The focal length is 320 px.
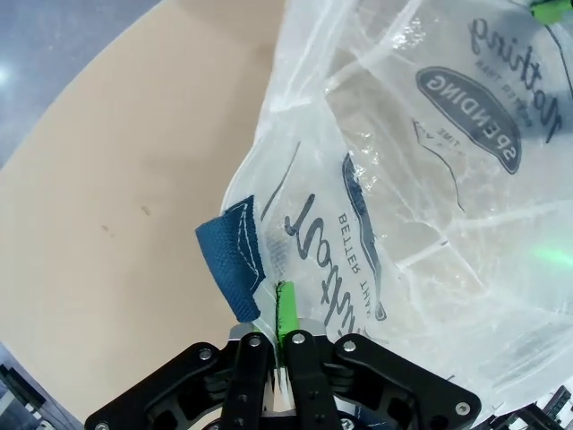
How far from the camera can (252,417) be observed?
0.243ft

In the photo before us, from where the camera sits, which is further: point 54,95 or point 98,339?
point 98,339

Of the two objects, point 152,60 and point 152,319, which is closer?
point 152,60

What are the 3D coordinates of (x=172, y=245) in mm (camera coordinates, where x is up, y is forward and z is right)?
(-18, 360, -141)

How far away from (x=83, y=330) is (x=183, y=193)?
240 millimetres

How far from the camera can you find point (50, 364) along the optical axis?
362 mm

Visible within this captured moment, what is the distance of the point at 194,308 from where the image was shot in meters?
0.379

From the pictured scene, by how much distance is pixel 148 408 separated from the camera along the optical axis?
77mm

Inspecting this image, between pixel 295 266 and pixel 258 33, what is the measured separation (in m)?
0.306

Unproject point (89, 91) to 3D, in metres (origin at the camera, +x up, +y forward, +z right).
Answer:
(0.165, 0.308, -0.243)

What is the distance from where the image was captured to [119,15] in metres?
0.296

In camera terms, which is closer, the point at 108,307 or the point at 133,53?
the point at 133,53

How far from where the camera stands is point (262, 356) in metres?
0.099

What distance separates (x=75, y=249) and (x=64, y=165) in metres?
0.106

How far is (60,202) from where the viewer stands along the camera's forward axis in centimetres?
32.9

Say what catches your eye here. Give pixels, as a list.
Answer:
- shopping bag (403, 206)

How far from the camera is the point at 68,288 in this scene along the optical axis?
349 mm

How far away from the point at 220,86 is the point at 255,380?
32.6 cm
